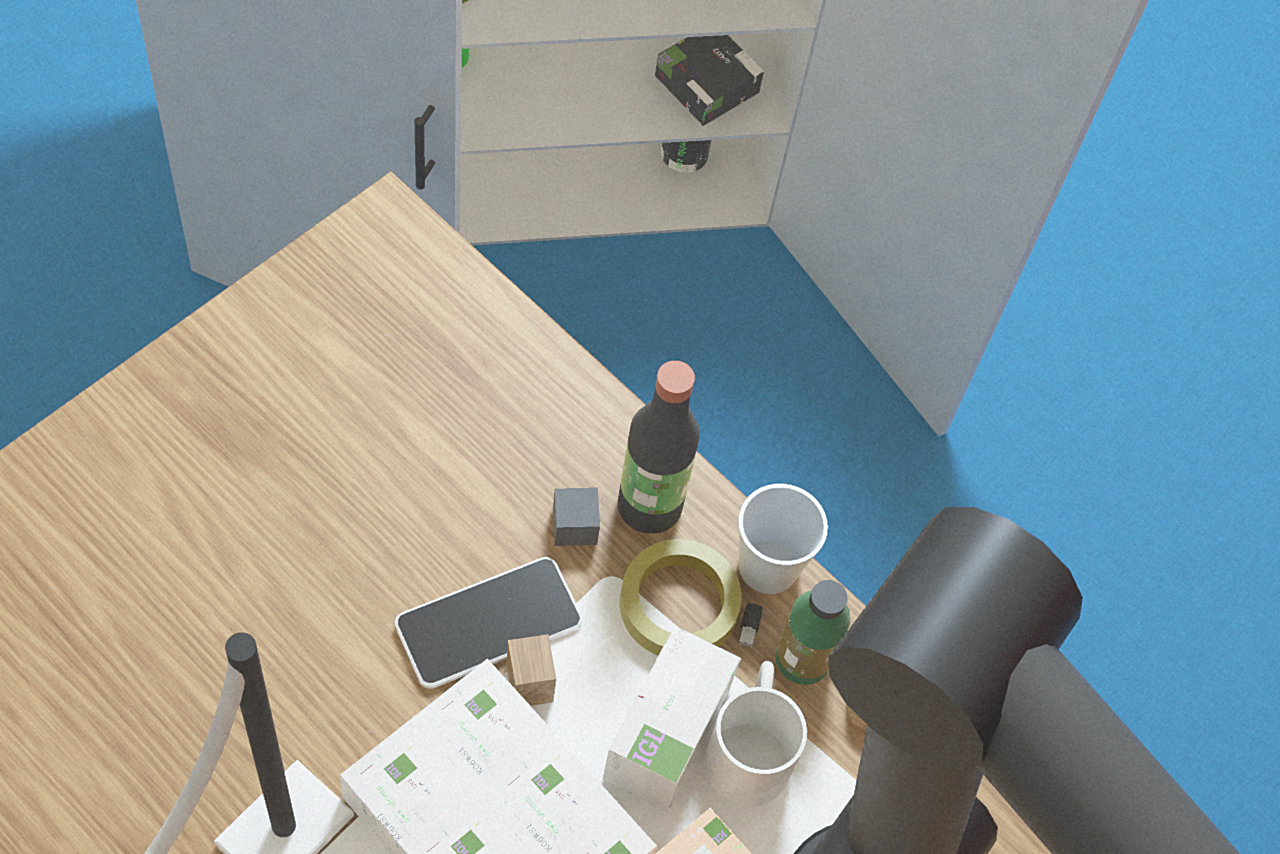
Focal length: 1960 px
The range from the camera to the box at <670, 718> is 5 feet.
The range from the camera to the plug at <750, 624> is 6 feet.
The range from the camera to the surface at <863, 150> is 8 feet.
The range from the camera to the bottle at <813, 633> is 5 feet.
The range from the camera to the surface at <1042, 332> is 9 feet.
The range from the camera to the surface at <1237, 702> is 8 feet.
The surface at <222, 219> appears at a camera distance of 8 feet.
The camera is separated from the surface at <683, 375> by 5 feet.
